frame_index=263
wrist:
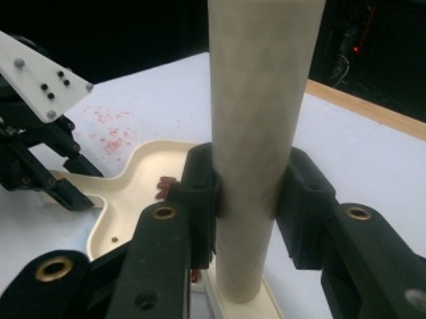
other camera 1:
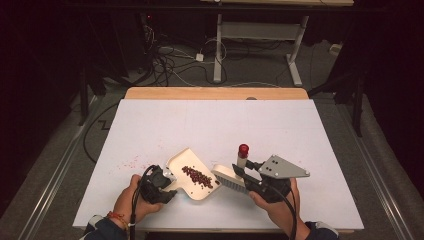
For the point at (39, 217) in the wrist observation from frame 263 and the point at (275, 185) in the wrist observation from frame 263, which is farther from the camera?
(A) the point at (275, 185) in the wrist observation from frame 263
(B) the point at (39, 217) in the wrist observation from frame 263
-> B
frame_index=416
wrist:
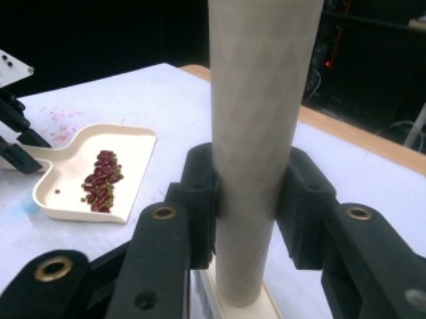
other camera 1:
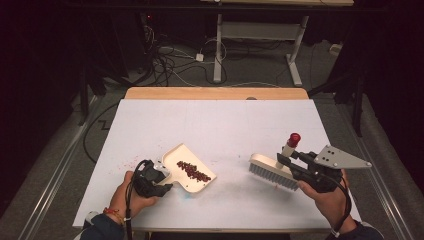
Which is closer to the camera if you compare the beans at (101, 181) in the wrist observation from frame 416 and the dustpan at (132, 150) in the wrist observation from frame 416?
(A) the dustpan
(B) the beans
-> B
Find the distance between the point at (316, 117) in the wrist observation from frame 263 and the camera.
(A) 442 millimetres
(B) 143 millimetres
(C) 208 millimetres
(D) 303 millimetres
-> A
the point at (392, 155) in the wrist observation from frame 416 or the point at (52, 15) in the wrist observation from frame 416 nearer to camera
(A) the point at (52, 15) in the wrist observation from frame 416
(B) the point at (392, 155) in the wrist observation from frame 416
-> B
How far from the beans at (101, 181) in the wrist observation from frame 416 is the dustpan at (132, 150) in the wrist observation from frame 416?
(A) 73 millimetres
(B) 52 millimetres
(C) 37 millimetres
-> A
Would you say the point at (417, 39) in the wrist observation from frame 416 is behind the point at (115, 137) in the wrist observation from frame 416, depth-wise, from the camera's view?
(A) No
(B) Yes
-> B
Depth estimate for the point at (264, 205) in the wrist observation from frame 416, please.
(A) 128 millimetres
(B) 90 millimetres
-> B
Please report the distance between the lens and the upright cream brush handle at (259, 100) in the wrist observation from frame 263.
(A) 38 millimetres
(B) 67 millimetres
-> B
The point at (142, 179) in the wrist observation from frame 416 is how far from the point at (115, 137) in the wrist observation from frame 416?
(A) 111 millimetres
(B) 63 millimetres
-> A
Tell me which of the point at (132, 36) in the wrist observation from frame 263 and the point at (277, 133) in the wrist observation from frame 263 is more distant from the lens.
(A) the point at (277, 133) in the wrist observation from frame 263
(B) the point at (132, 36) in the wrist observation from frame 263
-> B
